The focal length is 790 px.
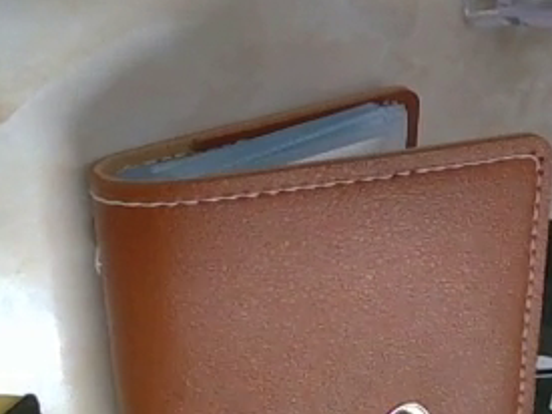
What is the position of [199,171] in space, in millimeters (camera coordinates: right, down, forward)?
(-13, -6, 142)

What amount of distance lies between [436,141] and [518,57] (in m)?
0.04

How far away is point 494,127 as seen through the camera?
0.21 m

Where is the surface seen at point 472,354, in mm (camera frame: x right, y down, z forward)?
(35, 26, 140)

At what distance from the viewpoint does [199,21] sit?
0.14 meters

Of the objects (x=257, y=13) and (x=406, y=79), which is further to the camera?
(x=406, y=79)

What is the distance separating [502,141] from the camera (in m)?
0.13

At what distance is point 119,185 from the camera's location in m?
0.12

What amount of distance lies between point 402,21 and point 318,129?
33mm

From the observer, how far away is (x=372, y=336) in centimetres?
13.4

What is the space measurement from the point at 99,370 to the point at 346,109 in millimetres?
71

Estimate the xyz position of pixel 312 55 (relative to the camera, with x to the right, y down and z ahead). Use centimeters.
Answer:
(0.7, -3.0, 15.5)

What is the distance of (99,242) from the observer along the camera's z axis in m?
0.13

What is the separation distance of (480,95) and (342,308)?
9.3 cm

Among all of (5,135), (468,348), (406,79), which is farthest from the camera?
(406,79)

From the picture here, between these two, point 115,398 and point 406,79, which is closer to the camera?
point 115,398

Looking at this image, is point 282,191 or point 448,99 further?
point 448,99

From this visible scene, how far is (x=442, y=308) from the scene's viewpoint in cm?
13.5

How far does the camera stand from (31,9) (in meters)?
0.12

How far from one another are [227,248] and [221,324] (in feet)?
0.04

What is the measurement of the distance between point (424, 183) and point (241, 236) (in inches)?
1.18

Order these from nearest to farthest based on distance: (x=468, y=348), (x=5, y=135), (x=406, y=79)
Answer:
1. (x=5, y=135)
2. (x=468, y=348)
3. (x=406, y=79)

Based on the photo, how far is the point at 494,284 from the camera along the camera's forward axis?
0.14 meters
